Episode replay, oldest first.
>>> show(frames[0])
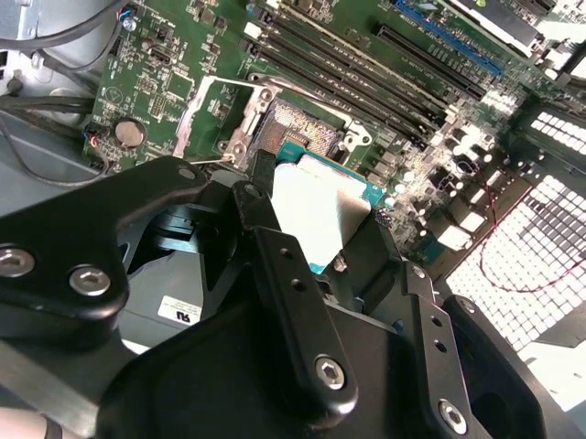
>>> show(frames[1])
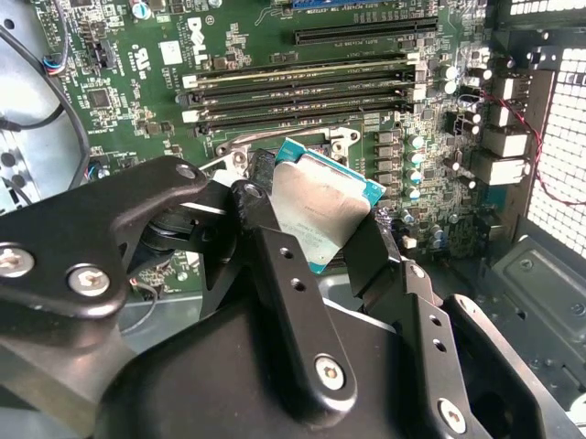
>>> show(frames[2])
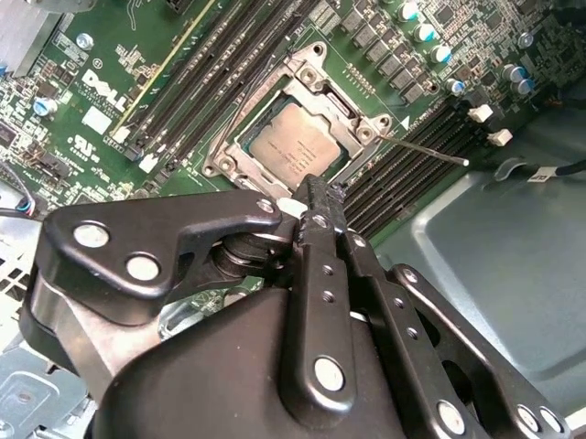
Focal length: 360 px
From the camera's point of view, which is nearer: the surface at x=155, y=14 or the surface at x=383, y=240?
surface at x=155, y=14
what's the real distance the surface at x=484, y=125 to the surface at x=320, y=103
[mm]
91
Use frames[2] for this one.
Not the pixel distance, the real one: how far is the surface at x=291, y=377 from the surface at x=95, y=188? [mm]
214
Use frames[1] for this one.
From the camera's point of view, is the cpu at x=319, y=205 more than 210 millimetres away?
nope
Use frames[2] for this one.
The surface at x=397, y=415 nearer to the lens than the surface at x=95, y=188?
yep
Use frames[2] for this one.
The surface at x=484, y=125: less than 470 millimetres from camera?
yep
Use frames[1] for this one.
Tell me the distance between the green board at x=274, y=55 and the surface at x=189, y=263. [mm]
173
